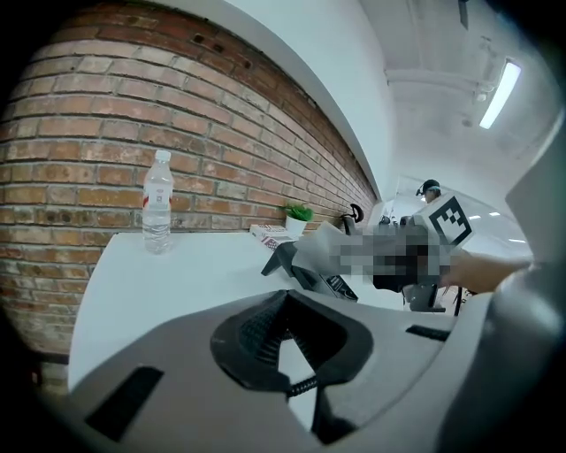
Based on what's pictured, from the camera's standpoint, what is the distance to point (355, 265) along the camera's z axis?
18.4 cm

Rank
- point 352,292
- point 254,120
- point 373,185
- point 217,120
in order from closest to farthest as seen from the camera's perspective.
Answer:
point 352,292, point 217,120, point 254,120, point 373,185

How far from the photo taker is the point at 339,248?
20.7cm

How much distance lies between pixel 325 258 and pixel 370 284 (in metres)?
0.318

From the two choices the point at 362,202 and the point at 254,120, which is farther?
the point at 362,202

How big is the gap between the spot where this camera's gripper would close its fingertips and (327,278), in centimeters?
18.0

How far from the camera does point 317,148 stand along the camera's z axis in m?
0.698

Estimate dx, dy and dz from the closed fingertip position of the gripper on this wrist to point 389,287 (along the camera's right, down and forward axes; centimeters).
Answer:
(16.9, 5.1, 6.9)

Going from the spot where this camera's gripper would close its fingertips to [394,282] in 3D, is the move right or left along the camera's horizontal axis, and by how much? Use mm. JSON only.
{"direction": "right", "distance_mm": 172}

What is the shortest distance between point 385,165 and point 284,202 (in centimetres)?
177.5

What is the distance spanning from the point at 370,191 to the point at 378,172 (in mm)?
598

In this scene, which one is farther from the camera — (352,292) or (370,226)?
(370,226)

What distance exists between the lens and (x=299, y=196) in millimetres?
730

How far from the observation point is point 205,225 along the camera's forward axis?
1.397 ft

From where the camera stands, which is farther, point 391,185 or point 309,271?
point 391,185

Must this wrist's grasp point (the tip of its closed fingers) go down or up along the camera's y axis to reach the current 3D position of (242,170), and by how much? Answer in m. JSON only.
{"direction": "up", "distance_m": 0.255}

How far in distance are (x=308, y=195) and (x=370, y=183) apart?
132.8 cm

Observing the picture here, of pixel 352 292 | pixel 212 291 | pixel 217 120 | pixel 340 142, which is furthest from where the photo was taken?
pixel 340 142

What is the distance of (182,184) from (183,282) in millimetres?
286

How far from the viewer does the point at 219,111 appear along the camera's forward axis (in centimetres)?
31.9

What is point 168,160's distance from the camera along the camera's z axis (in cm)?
21.5

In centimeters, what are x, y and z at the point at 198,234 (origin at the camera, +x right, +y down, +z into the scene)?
(-29.2, 2.9, 40.8)

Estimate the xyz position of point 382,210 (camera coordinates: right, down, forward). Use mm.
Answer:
(2109, -329, 2498)

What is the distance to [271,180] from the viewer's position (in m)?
0.561

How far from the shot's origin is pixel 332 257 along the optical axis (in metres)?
0.212

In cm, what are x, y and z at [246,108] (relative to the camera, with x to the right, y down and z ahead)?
(-13.4, -40.9, 36.9)

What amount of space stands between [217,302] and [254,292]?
75 millimetres
